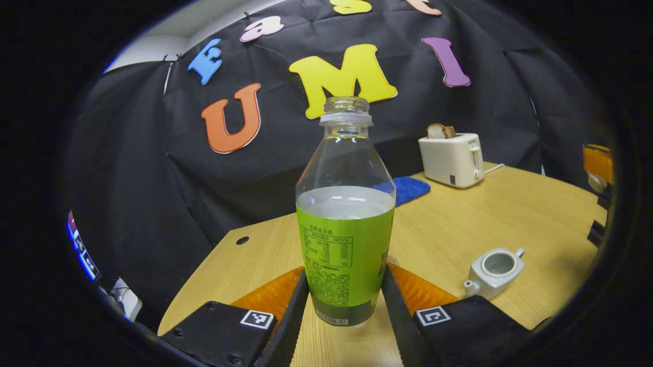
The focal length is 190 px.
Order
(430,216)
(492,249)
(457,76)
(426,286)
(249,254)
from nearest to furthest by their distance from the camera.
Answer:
(426,286) → (492,249) → (430,216) → (249,254) → (457,76)

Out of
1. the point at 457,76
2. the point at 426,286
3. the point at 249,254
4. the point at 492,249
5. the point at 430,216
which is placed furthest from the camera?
the point at 457,76

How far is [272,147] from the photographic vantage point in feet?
2.039

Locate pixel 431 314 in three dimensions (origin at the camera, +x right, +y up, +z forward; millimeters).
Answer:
(47, -69, 54)

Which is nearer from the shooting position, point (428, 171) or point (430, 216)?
point (430, 216)

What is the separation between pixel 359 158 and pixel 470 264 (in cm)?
24.1

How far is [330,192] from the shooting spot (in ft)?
0.304

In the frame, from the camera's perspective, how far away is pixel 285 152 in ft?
2.033

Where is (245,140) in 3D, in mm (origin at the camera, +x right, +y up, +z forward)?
(-303, 183, 630)

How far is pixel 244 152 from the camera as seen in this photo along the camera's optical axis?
636 mm

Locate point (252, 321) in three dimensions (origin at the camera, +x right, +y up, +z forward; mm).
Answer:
(-37, -71, 57)

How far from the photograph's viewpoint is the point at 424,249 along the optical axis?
25.1 cm

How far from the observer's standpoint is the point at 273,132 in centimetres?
61.3

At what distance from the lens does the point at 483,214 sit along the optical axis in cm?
26.4

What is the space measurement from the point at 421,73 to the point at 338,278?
2.526 ft

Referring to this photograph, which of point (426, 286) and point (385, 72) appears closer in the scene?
point (426, 286)

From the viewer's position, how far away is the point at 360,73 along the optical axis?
0.539 m

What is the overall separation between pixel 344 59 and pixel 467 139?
51.9cm

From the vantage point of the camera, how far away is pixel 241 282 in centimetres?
29.4

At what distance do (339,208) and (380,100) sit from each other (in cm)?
60.5

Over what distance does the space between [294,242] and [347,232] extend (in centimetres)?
37.3

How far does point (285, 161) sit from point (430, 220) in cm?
49.5

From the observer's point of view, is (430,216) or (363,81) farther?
(363,81)
